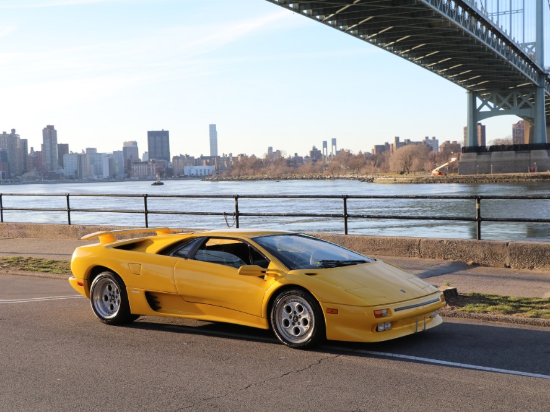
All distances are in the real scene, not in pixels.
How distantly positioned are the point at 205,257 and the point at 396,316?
2.17 m

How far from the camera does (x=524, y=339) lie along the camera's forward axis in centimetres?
672

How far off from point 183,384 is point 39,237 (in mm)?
14050

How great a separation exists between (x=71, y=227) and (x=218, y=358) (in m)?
12.2

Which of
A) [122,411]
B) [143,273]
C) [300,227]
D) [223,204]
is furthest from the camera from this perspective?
[223,204]

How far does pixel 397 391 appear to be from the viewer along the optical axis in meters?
5.02

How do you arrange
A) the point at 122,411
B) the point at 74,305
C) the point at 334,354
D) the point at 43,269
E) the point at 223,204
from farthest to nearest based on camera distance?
the point at 223,204 → the point at 43,269 → the point at 74,305 → the point at 334,354 → the point at 122,411

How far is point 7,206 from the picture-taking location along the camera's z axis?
7870cm

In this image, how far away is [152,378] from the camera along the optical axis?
5.46m

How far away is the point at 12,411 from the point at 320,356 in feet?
8.93

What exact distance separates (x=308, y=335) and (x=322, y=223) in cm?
3214

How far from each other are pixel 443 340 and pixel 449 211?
39.8 meters

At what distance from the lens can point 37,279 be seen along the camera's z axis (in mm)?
11625

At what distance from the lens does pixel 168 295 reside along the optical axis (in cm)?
719

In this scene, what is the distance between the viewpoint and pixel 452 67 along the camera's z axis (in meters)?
64.0

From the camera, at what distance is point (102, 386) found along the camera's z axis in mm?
5249

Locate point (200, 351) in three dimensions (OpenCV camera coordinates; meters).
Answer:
(-0.73, 1.42, 6.39)

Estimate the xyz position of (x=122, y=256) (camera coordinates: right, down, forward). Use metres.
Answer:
(-1.78, 0.59, 7.66)

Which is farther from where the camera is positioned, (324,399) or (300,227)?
(300,227)

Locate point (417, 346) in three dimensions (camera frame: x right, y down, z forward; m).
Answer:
(1.39, 1.37, 6.44)

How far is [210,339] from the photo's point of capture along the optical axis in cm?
689

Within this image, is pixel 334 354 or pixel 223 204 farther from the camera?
pixel 223 204

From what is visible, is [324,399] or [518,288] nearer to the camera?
[324,399]
